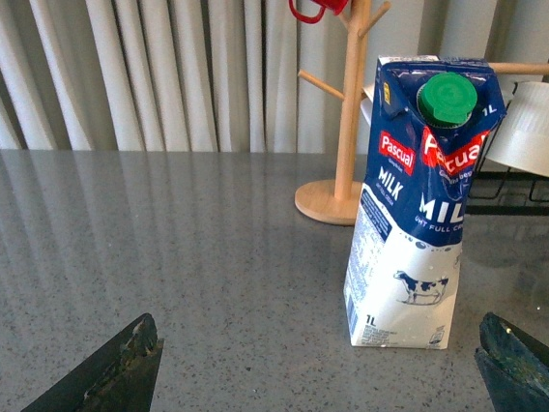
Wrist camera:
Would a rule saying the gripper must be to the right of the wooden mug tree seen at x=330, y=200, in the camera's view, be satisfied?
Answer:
no
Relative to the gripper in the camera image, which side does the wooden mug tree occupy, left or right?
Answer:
right
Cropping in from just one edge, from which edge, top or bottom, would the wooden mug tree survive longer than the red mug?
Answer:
top
